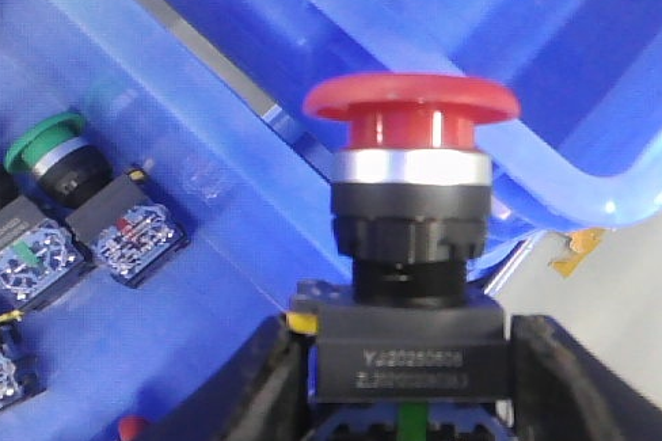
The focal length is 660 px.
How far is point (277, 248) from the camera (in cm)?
22.1
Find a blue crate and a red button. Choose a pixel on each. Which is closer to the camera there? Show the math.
Blue crate: pixel (621, 187), depth: about 19.4 cm
Red button: pixel (410, 133), depth: about 10.1 cm
Compare the depths: 10.1 < 19.4
Answer: red button
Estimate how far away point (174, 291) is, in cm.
31.3
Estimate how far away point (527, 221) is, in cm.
21.8
